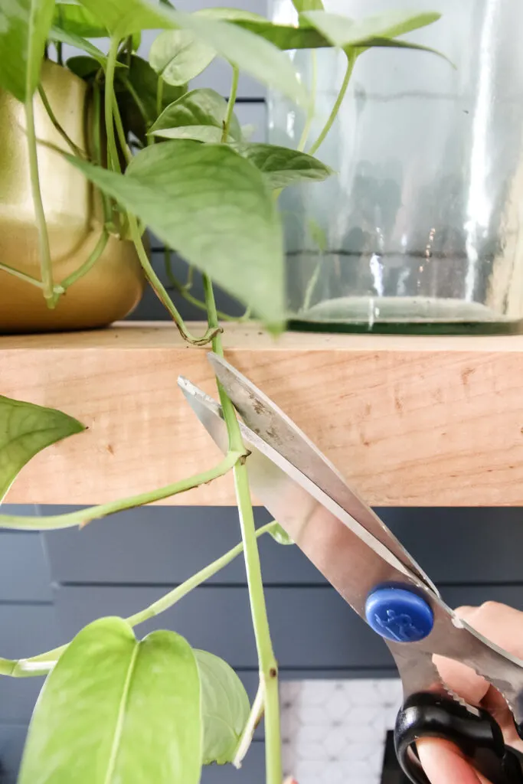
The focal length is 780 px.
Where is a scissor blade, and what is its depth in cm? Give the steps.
Position in the image: (307, 512)
Edges: (178, 380), (418, 585)
Size in the image = √((418 − 178)² + (585 − 380)²) = 316 px
Real size ≈ 8.8 cm
Distance from the camera = focal length × real size ÷ size in the image = 780 × 8.8 ÷ 316 = 21.7 cm
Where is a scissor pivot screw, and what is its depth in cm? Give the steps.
Position in the image: (398, 614)
Edges: (367, 599), (431, 628)
Size in the image = √((431 − 367)² + (628 − 599)²) = 70 px
Real size ≈ 1.9 cm
Distance from the camera = focal length × real size ÷ size in the image = 780 × 1.9 ÷ 70 = 21.2 cm
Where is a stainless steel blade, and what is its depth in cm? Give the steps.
Position in the image: (304, 457)
Edges: (207, 356), (436, 591)
Size in the image = √((436 − 207)² + (591 − 356)²) = 328 px
Real size ≈ 8.9 cm
Distance from the camera = focal length × real size ÷ size in the image = 780 × 8.9 ÷ 328 = 21.2 cm
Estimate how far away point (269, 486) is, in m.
0.220
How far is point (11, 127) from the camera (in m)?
0.229
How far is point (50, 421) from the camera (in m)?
0.195
